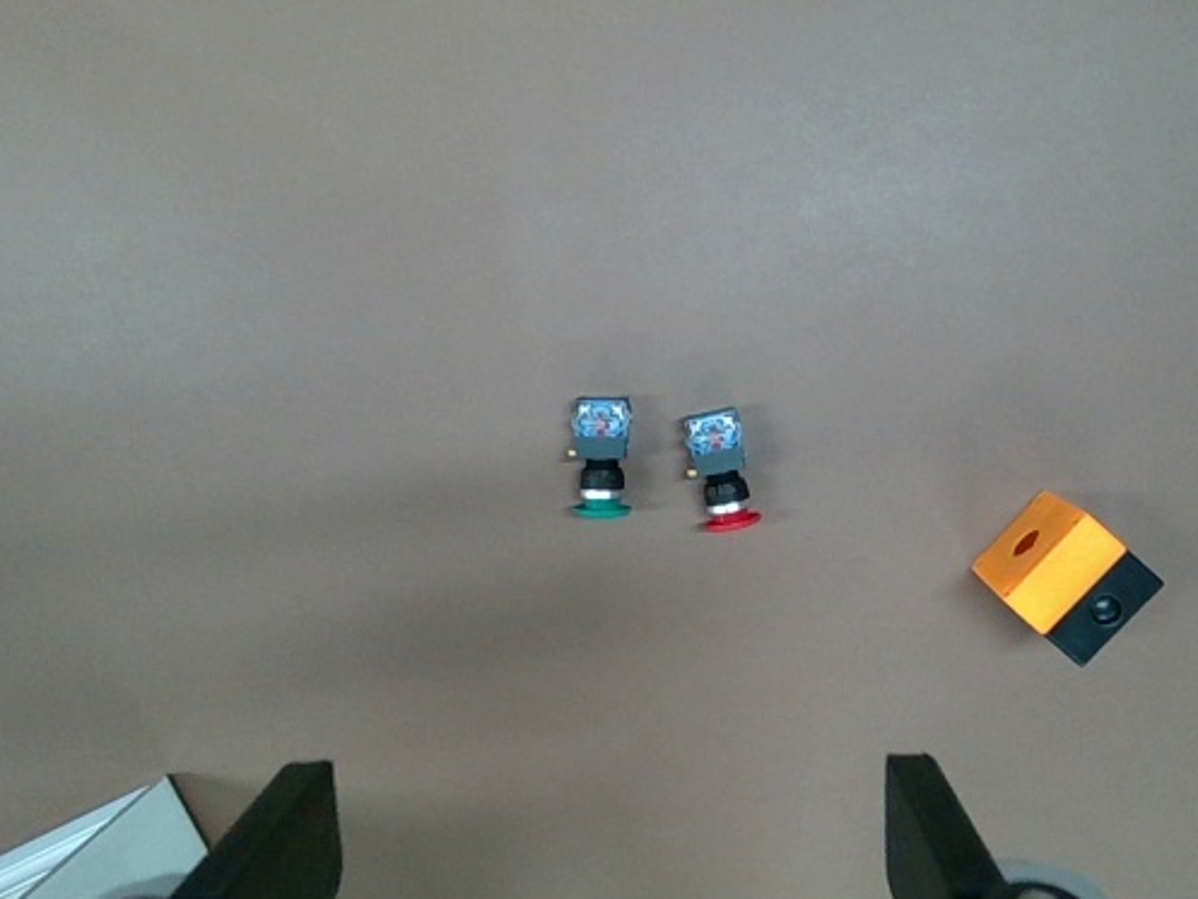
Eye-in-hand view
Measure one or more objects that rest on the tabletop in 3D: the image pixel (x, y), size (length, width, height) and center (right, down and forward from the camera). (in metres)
1. orange and black block: [1054, 565], [0.074, 0.072, 0.077], [0.287, 0.075, 0.568] m

